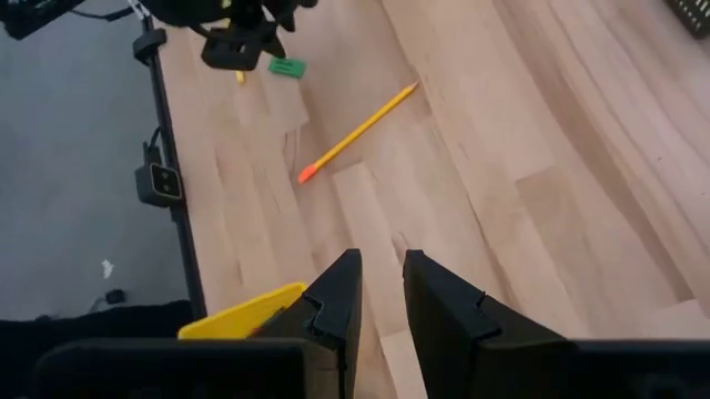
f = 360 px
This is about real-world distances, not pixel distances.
Prompt: Please estimate how far the spot at [284, 257] lies from the spot at [393, 17]. Round it.
Response: roughly 33 centimetres

Prompt: The spot at [284, 257] is how far from the camera? Round it.
Response: roughly 42 centimetres

Prompt: What depth does the camera see the spot at [496, 302] at? Round it.
Response: roughly 7 centimetres

Prompt: What's the distance to the spot at [274, 82] from the camera position? Round it.
Response: roughly 48 centimetres

Prompt: How much depth separates the spot at [506, 116] from the spot at [393, 17]? Round it.
Response: roughly 7 centimetres

Prompt: I want to know how far the spot at [660, 53] is from the camera. Round it.
Response: roughly 36 centimetres

